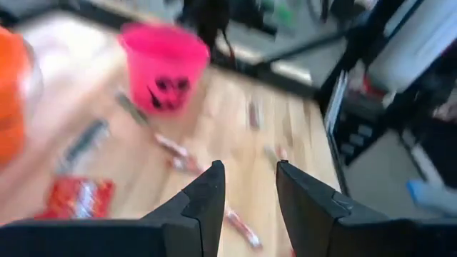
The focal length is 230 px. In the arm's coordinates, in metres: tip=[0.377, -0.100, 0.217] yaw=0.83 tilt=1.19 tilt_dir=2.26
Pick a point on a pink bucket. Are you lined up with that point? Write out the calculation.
Pink bucket: pixel (165, 68)
Going straight down, the gripper lands: below the image
Gap right in the image ≈ -0.077 m
Gap up in the image ≈ 0.259 m
Image right, in the arm's axes = (cos(yaw), sin(yaw)) = (cos(0.83), sin(0.83)) = (0.675, 0.738)
Image up, in the arm's axes = (-sin(yaw), cos(yaw)) = (-0.738, 0.675)
Move = gap right · image right + gap up · image up = -0.077 · (0.675, 0.738) + 0.259 · (-0.738, 0.675) = (-0.243, 0.118) m
Target = tip + move = (0.377, -0.100) + (-0.243, 0.118) = (0.134, 0.018) m
Length of the move = √((-0.243)² + 0.118²) = 0.270 m
Lined up (within 0.02 m)? 0.270 ≥ 0.02, so no
